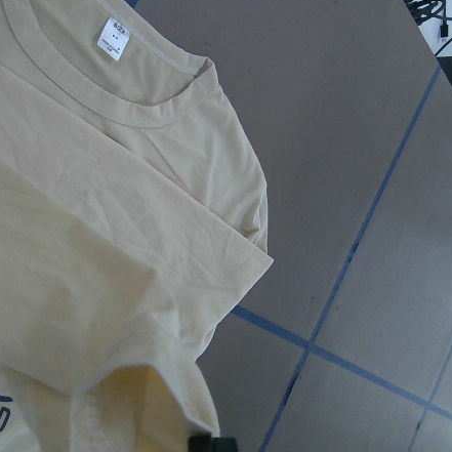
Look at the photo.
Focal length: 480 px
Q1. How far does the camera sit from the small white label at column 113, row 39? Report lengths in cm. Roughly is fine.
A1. I'd estimate 35 cm.

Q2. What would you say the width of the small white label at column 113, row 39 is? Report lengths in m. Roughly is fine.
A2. The small white label at column 113, row 39: about 0.02 m.

